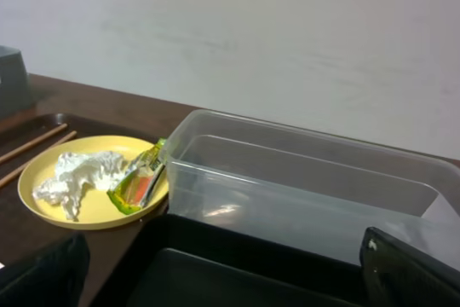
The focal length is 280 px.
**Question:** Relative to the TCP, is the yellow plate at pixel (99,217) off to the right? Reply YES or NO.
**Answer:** NO.

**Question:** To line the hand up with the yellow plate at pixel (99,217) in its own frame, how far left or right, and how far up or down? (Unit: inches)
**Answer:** Left by 5.4 inches, then down by 4.9 inches.

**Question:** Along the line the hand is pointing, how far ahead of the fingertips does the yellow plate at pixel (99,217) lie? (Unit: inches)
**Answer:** Roughly 7.0 inches.

